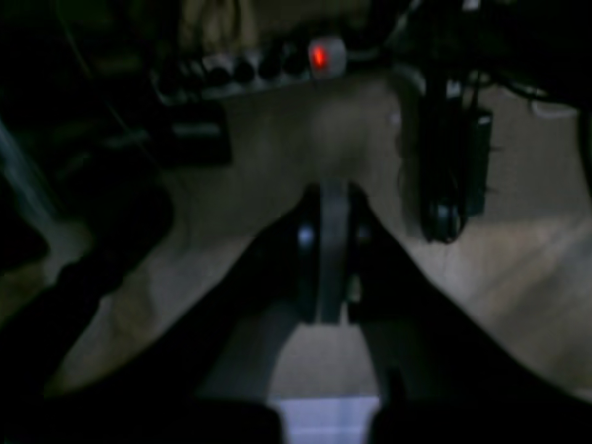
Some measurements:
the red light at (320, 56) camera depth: 20.3 inches
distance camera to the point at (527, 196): 27.3 inches
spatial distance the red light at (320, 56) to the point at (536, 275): 29.2 inches
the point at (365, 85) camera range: 24.0 inches
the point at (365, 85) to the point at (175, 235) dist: 21.4 inches
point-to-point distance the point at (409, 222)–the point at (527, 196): 10.4 inches
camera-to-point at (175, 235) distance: 32.4 inches
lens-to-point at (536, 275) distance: 31.0 inches
